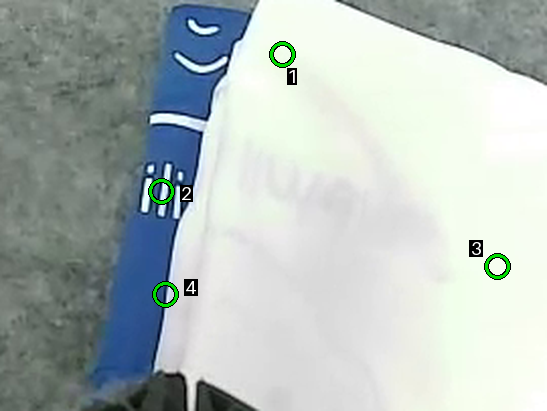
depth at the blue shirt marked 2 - 32 cm.
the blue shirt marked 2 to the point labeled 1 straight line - 6 cm.
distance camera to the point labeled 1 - 32 cm.
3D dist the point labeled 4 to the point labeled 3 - 11 cm.
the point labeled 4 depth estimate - 30 cm.
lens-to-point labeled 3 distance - 30 cm.
